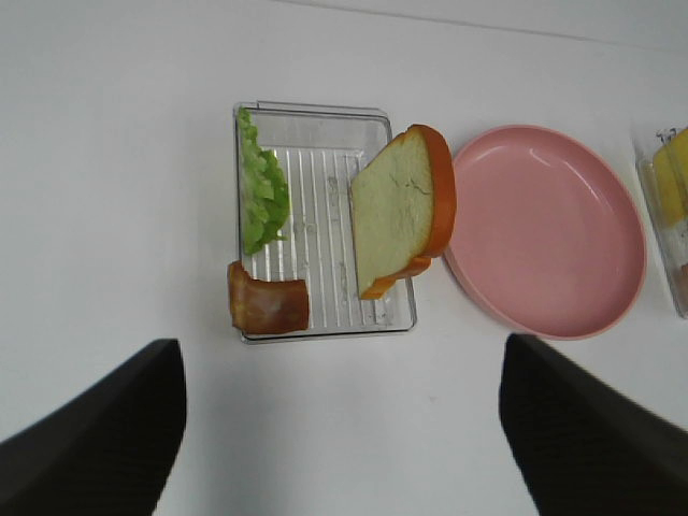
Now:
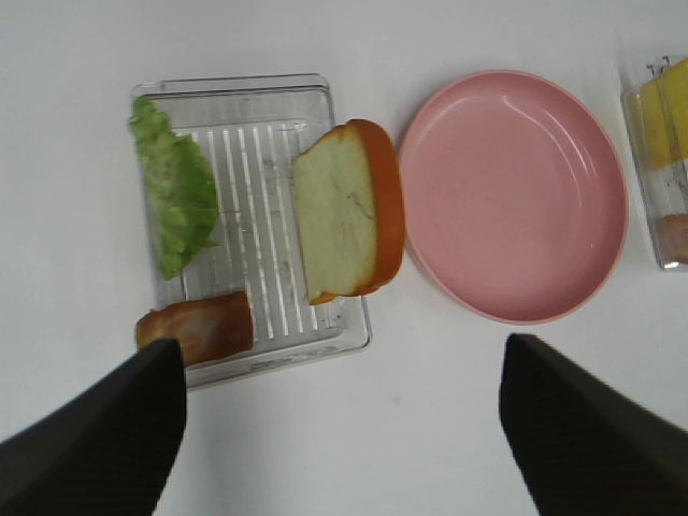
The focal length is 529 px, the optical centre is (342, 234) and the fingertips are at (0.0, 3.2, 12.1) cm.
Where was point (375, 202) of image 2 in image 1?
[433, 180]
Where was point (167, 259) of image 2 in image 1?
[251, 229]
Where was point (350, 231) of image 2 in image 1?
[407, 213]
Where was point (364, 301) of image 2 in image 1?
[412, 292]
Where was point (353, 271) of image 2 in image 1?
[407, 246]
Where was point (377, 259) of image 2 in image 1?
[432, 227]
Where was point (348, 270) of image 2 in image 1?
[403, 247]
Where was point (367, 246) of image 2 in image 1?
[423, 219]
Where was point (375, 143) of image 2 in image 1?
[434, 138]
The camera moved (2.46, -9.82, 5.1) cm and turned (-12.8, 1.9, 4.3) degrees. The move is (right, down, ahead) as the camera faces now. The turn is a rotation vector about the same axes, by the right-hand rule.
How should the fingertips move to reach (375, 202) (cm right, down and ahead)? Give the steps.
Same point in image 1: (433, 180)
Lens distortion: small
Corrected for the turn = (433, 180) rotated by (12.8, -1.9, -4.3) degrees = (410, 50)
Disparity in y = 50 − 202 = -152 px
Pixels from centre = 50 − 234 = -184 px
Depth = (focal length × move down − pixels from centre × move ahead) ÷ disparity = (529 × (-9.82) − (-184) × 5.1) ÷ (-152) = (-5194.78 − (-938.4)) ÷ (-152) = -4256.38 ÷ (-152) = 28.0 cm
Right of the camera = (x − centre x) × depth ÷ focal length = (375 − 342) × 28.0 ÷ 529 = 1.7 cm
Down from the camera = (y − centre y) × depth ÷ focal length = (202 − 234) × 28.0 ÷ 529 = -1.7 cm
Offset = (right, down, depth) − fingertips = (1.7, -1.7, 28.0) − (0.0, 3.2, 12.1) = (1.7, -4.9, 15.9) cm
Between the fingers? no
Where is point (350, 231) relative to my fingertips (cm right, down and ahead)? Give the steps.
Same point in image 1: (407, 213)
Lens distortion: small
Corrected for the turn = (407, 213) rotated by (12.8, -1.9, -4.3) degrees = (385, 88)
Disparity in y = 88 − 231 = -143 px
Pixels from centre = 88 − 234 = -146 px
Depth = (focal length × move down − pixels from centre × move ahead) ÷ disparity = (529 × (-9.82) − (-146) × 5.1) ÷ (-143) = (-5194.78 − (-744.6)) ÷ (-143) = -4450.18 ÷ (-143) = 31.1 cm
Right of the camera = (x − centre x) × depth ÷ focal length = (350 − 342) × 31.1 ÷ 529 = 0.5 cm
Down from the camera = (y − centre y) × depth ÷ focal length = (231 − 234) × 31.1 ÷ 529 = -0.2 cm
Offset = (right, down, depth) − fingertips = (0.5, -0.2, 31.1) − (0.0, 3.2, 12.1) = (0.5, -3.4, 19.0) cm
Between the fingers? no
